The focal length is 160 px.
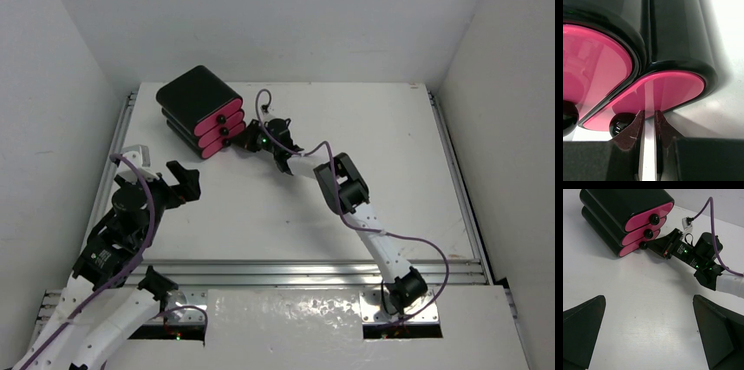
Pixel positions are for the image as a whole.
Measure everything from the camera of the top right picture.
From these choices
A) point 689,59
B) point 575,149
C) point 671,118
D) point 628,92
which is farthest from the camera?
point 671,118

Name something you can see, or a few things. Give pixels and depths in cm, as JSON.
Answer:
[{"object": "bottom drawer", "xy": [675, 88], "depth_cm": 10.8}]

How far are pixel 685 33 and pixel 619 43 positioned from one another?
0.047 m

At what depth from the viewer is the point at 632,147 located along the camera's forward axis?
0.220ft

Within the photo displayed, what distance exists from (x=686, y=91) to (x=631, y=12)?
64mm

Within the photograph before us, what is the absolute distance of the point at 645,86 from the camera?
0.104 meters

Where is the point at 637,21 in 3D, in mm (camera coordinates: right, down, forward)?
(-8, -35, 78)

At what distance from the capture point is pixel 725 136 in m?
0.105

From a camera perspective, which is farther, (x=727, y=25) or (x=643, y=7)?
(x=727, y=25)

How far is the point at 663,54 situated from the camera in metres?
0.090

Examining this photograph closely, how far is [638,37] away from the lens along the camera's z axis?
7.4 centimetres

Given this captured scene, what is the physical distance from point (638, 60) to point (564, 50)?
0.035 metres

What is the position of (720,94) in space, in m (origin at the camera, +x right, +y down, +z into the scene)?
(0.050, 0.003, 0.116)

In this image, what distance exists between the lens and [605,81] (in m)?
0.096

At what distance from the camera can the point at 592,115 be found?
0.154 m

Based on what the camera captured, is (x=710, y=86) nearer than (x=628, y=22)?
No

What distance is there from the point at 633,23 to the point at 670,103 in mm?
74

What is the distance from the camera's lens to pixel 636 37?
73 mm
